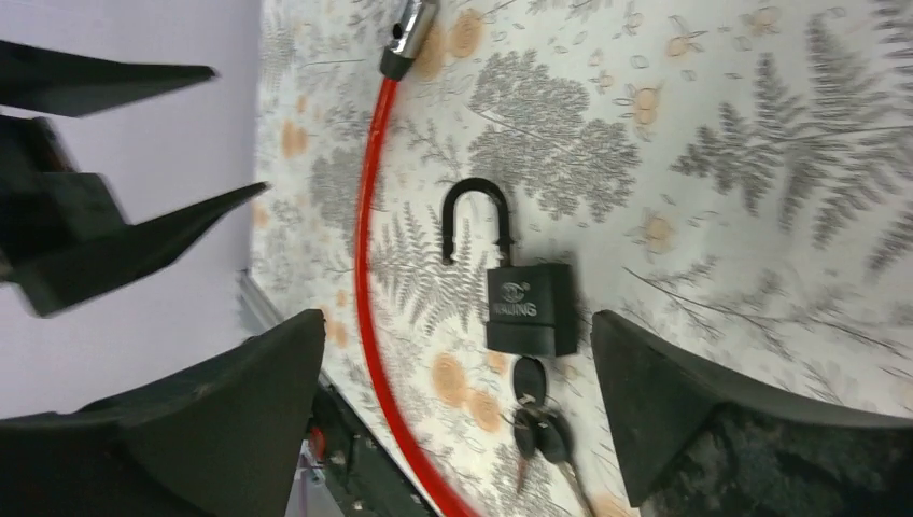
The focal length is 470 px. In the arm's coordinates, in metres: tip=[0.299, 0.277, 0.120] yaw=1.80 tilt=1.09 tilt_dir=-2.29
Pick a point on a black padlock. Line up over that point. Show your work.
Black padlock: at (531, 327)
Going straight down, the gripper lands at: (637, 289)
Offset right in the picture ≈ -0.045 m
Offset up in the picture ≈ -0.022 m
Picture right, in the arm's axes = (cos(yaw), sin(yaw)) = (cos(1.80), sin(1.80)) = (-0.227, 0.974)
Picture up, in the arm's axes = (-sin(yaw), cos(yaw)) = (-0.974, -0.227)
Move = offset right · picture right + offset up · picture up = -0.045 · (-0.227, 0.974) + (-0.022) · (-0.974, -0.227) = (0.032, -0.039) m
Target = tip + move = (0.299, 0.277) + (0.032, -0.039) = (0.331, 0.238) m
Length of the move = √(0.032² + (-0.039)²) = 0.050 m
Lined up already (within 0.02 m)? 0.050 ≥ 0.02, so no
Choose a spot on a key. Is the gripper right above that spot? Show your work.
Key: at (552, 433)
Going straight down, the gripper lands at: (637, 289)
Offset right in the picture ≈ -0.048 m
Offset up in the picture ≈ -0.085 m
Picture right, in the arm's axes = (cos(yaw), sin(yaw)) = (cos(1.80), sin(1.80)) = (-0.227, 0.974)
Picture up, in the arm's axes = (-sin(yaw), cos(yaw)) = (-0.974, -0.227)
Move = offset right · picture right + offset up · picture up = -0.048 · (-0.227, 0.974) + (-0.085) · (-0.974, -0.227) = (0.094, -0.027) m
Target = tip + move = (0.299, 0.277) + (0.094, -0.027) = (0.393, 0.250) m
Length of the move = √(0.094² + (-0.027)²) = 0.098 m
Lined up (within 0.02 m)? 0.098 ≥ 0.02, so no
